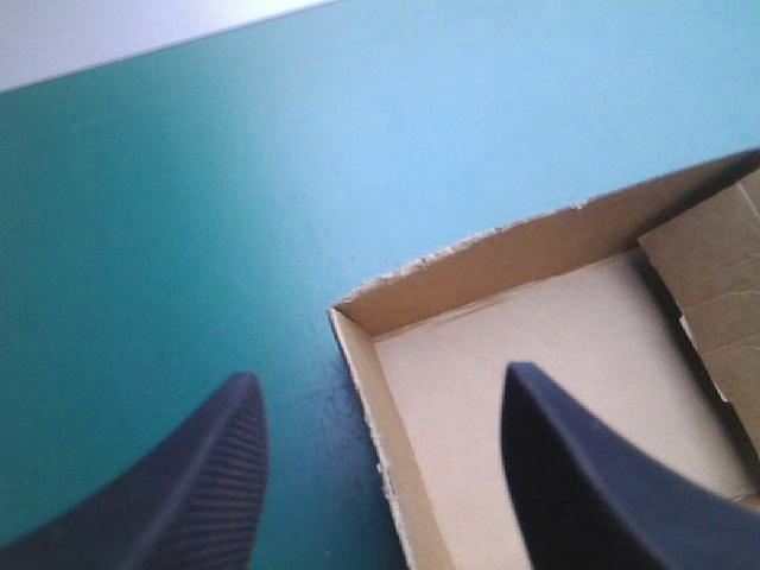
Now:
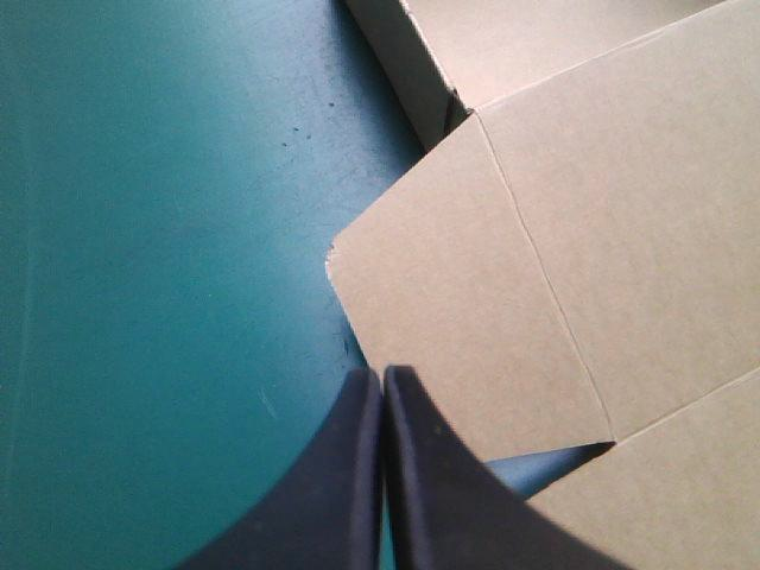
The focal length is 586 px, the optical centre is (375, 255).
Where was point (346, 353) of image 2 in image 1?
out of view
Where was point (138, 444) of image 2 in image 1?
out of view
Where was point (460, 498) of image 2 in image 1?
on the gripper
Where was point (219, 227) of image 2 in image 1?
out of view
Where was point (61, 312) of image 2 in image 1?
out of view
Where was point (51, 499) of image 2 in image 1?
out of view
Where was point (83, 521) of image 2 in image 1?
out of view
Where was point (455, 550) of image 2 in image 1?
on the gripper
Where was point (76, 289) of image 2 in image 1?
out of view
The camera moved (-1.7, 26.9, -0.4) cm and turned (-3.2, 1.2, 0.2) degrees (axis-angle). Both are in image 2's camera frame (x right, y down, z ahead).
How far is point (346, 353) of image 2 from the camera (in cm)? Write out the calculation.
Same point in image 1: out of view, so can't triangulate
Depth ≈ 33.6 cm
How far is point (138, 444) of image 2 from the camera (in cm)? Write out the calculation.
Same point in image 1: out of view, so can't triangulate
Depth ≈ 32.2 cm
